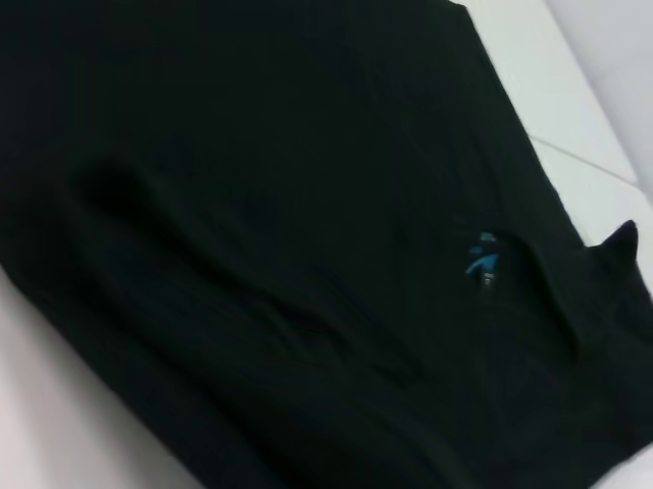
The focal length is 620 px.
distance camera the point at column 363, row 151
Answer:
Approximately 0.365 meters.
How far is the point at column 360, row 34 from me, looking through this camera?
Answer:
I'd say 0.433 meters.
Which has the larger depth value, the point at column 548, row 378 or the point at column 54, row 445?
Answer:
My answer is the point at column 548, row 378.
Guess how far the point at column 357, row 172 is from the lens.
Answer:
The point at column 357, row 172 sits about 0.350 meters away.
